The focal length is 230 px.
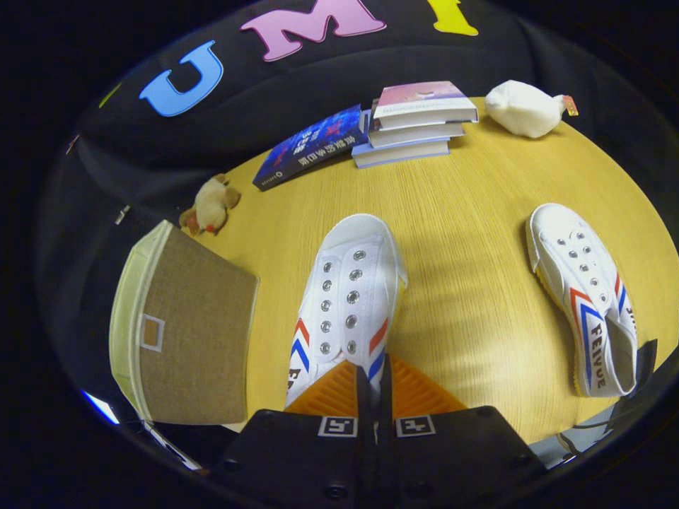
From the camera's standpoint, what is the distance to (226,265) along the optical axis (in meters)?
0.28

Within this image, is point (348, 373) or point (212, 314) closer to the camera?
point (348, 373)

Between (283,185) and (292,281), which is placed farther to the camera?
(283,185)

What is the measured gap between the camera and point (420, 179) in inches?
12.51

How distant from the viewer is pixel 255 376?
25.2 centimetres

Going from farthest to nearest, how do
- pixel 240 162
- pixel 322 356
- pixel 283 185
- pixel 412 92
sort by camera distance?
1. pixel 240 162
2. pixel 283 185
3. pixel 412 92
4. pixel 322 356

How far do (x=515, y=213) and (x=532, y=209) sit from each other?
2.6 centimetres

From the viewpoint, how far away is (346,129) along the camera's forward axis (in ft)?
1.17

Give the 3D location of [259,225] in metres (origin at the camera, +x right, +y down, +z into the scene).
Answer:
(-0.156, -0.065, 0.430)

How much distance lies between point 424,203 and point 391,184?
7.6 cm

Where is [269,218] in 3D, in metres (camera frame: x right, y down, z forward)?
(-0.137, -0.080, 0.430)

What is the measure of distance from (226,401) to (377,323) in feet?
0.82

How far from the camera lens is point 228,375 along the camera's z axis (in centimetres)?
23.2

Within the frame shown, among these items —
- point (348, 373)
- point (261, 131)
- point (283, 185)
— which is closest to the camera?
point (348, 373)

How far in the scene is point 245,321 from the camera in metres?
0.29

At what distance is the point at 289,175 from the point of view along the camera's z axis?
45.5 centimetres

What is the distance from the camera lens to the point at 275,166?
1.458ft

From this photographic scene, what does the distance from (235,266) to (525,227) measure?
0.38m

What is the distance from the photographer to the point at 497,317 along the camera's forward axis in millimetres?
173

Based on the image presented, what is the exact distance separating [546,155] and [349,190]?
0.36m

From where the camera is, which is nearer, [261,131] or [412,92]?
[412,92]

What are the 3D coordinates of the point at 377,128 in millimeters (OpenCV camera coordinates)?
(52, -236, 322)

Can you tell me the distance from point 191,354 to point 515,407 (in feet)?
1.09
